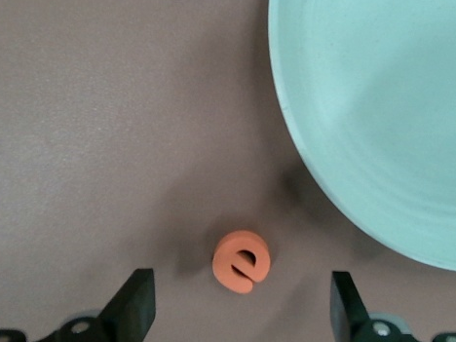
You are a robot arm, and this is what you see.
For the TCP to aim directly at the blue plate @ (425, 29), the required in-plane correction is 77 mm right and 110 mm up.
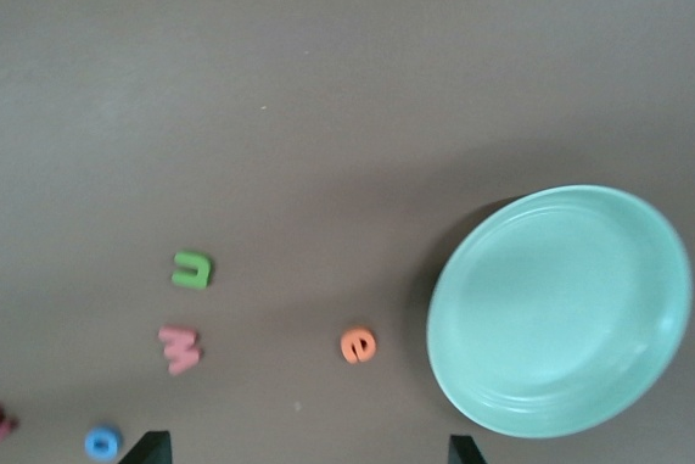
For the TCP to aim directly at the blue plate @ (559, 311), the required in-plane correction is 179 mm right and 7 mm up.
